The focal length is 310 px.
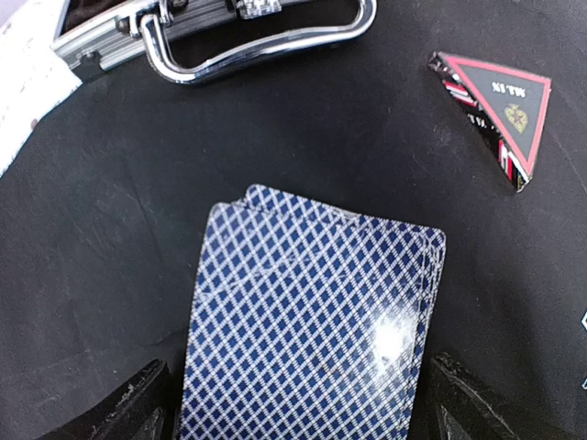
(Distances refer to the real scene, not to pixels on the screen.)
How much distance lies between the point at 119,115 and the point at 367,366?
5.61 inches

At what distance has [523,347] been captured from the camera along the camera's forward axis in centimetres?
9.2

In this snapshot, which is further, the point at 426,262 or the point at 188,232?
the point at 188,232

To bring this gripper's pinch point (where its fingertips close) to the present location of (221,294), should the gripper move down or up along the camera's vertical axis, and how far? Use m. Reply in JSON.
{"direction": "up", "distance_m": 0.033}

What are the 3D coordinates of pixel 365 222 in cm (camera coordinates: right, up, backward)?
(2.0, -0.1, -8.9)

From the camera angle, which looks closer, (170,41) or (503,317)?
(503,317)

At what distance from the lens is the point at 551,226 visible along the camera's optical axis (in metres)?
0.10

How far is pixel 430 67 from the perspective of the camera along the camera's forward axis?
0.12 meters

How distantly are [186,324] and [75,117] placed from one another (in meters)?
0.12

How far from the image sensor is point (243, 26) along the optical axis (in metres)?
0.13

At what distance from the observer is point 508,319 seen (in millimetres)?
95

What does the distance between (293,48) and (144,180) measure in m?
0.08

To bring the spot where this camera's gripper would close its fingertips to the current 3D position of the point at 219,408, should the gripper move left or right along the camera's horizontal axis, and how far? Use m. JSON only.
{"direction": "left", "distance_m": 0.021}

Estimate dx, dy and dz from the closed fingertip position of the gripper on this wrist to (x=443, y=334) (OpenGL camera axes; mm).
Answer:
(51, 12, -3)

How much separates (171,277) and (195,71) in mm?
83

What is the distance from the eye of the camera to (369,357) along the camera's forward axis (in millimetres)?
76

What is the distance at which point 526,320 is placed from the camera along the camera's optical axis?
9.4 centimetres

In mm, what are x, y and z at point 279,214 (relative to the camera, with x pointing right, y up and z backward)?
(-4, 1, -86)

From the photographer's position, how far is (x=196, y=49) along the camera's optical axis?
0.13m

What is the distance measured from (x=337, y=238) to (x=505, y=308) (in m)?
0.07

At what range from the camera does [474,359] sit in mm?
93

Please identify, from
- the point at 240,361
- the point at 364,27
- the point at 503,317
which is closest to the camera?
the point at 240,361

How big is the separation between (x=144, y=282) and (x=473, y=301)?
122 millimetres

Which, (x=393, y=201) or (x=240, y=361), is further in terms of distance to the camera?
(x=393, y=201)

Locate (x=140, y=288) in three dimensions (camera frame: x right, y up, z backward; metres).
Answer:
(-0.058, -0.026, -0.106)

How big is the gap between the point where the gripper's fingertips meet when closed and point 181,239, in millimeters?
64

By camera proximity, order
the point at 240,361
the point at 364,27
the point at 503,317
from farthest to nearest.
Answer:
the point at 364,27, the point at 503,317, the point at 240,361
